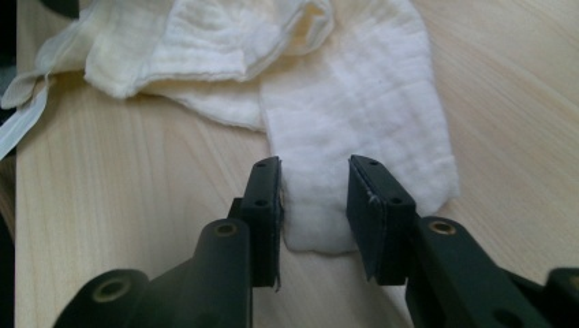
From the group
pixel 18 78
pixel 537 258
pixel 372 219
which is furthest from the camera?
pixel 18 78

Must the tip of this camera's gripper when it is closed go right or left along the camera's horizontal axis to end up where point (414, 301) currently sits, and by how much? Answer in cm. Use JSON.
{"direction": "right", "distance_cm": 1.9}

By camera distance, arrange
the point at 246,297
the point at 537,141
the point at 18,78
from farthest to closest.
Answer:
1. the point at 18,78
2. the point at 537,141
3. the point at 246,297

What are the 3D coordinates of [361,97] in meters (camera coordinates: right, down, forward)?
(0.027, -0.025, 0.112)

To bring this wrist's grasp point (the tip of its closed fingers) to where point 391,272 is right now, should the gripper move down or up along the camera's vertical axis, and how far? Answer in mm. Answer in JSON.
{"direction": "down", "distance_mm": 19}

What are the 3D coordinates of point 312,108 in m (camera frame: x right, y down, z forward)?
(0.009, -0.022, 0.118)

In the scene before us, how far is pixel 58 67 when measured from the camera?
6.21 inches

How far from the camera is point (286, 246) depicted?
0.318 ft

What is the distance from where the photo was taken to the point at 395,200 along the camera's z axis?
70mm

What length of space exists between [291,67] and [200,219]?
0.082 metres

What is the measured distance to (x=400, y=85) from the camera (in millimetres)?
106

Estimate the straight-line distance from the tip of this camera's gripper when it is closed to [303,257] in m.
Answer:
0.028

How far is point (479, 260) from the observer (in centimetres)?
5.6

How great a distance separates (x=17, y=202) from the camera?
0.418 ft

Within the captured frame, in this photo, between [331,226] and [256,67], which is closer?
[331,226]

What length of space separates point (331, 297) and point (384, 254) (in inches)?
1.39

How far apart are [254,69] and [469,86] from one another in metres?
0.099

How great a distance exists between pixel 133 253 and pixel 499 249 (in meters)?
0.129

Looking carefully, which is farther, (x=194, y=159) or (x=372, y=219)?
(x=194, y=159)

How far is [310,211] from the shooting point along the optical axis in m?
0.092

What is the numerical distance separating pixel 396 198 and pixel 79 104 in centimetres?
16.5

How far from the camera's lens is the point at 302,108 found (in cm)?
11.9

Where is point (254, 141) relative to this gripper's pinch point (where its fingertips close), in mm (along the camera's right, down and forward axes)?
(-24, -16, 18)

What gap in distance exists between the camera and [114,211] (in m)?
0.120

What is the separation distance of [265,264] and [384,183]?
0.036 meters

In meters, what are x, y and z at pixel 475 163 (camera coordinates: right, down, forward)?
(0.073, 0.000, 0.115)

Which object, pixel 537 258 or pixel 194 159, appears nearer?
pixel 537 258
